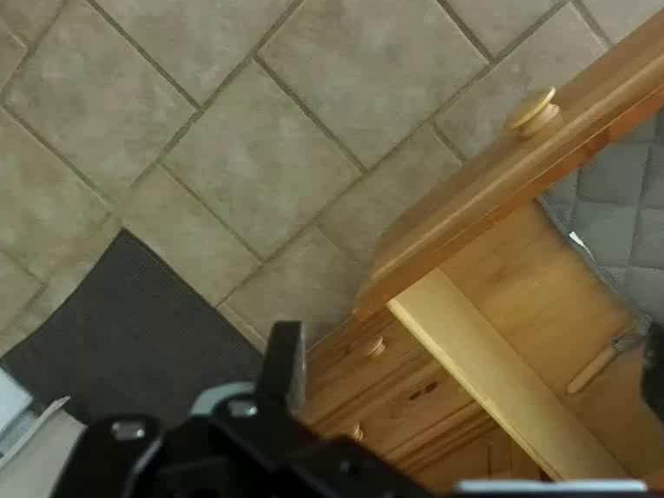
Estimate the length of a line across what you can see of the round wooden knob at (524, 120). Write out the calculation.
Real size ~ 3.5 cm
Edge pixels: (510, 131), (551, 101)
Apparent size = sqrt((551 - 510)**2 + (131 - 101)**2) = 51 px
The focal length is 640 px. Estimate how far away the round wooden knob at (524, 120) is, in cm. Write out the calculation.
Distance from the camera = focal length * real size / apparent size = 640 * 3.5 / 51 = 43.9 cm
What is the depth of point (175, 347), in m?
1.50
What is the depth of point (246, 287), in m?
1.40
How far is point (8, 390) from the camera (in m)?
1.67
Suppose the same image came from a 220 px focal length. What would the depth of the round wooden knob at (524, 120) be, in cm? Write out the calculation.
Distance from the camera = focal length * real size / apparent size = 220 * 3.5 / 51 = 15.1 cm
